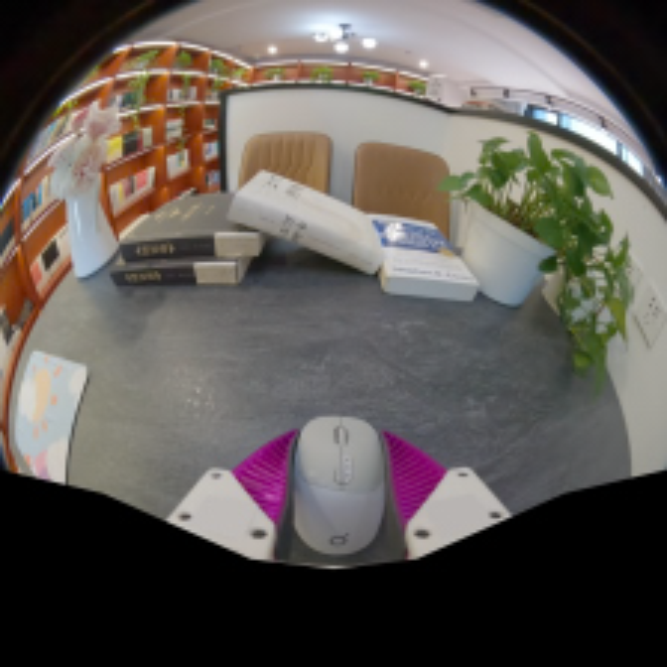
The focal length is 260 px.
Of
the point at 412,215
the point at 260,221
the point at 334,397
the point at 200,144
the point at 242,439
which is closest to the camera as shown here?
the point at 242,439

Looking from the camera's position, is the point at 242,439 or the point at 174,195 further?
the point at 174,195

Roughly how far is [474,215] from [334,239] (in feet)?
0.702

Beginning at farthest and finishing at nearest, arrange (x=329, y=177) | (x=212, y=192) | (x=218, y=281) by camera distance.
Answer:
(x=212, y=192), (x=329, y=177), (x=218, y=281)

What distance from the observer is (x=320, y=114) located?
89.4cm

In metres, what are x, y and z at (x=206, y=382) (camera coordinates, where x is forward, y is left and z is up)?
(0.219, 0.119, -0.046)

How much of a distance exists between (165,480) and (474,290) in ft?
1.378

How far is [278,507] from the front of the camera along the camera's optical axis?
7.6 centimetres

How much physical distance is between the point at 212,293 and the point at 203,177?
10.174 feet

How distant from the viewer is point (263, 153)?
3.015 feet

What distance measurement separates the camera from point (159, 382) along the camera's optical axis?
0.210 m

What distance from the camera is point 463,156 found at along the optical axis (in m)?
0.835

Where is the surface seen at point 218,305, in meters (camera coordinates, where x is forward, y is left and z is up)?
(0.290, 0.138, 0.033)

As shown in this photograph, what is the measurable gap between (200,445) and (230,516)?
13.7 centimetres

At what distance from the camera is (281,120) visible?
90.7 centimetres

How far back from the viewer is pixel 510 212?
28.3cm

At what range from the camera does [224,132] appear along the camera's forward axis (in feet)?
3.005

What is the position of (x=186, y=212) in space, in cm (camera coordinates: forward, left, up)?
(33.1, 23.5, 19.0)

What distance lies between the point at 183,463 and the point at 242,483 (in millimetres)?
121

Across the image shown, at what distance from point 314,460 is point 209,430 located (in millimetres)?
118

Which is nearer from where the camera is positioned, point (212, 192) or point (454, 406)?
point (454, 406)

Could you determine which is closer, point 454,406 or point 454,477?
point 454,477

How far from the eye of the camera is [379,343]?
27.2 cm
